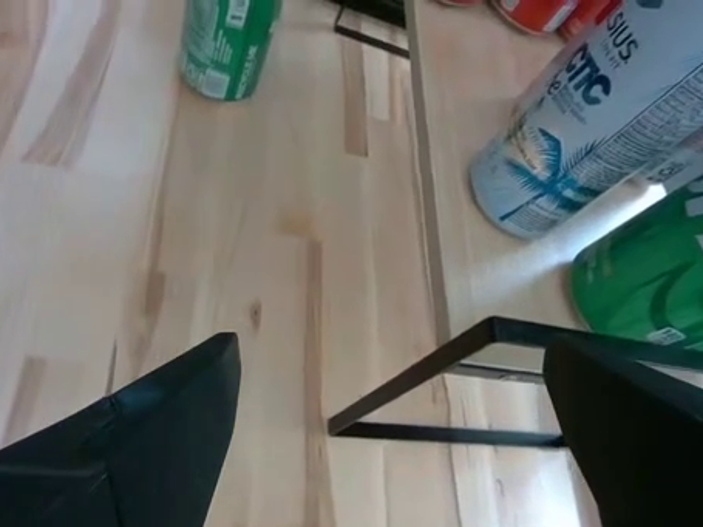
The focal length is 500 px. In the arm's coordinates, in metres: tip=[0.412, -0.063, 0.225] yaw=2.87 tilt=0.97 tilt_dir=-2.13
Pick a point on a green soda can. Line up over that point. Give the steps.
Green soda can: at (229, 25)
Spot straight below the gripper: (228, 496)
Gap right in the picture ≈ -0.054 m
Gap up in the picture ≈ 0.279 m
Picture right, in the arm's axes = (cos(yaw), sin(yaw)) = (cos(2.87), sin(2.87)) = (-0.963, 0.268)
Picture up, in the arm's axes = (-sin(yaw), cos(yaw)) = (-0.268, -0.963)
Move = gap right · picture right + gap up · picture up = -0.054 · (-0.963, 0.268) + 0.279 · (-0.268, -0.963) = (-0.023, -0.283) m
Target = tip + move = (0.412, -0.063) + (-0.023, -0.283) = (0.389, -0.346) m
Length of the move = √((-0.023)² + (-0.283)²) = 0.284 m
Lined up before the move (within 0.02 m)? 0.284 ≥ 0.02, so no
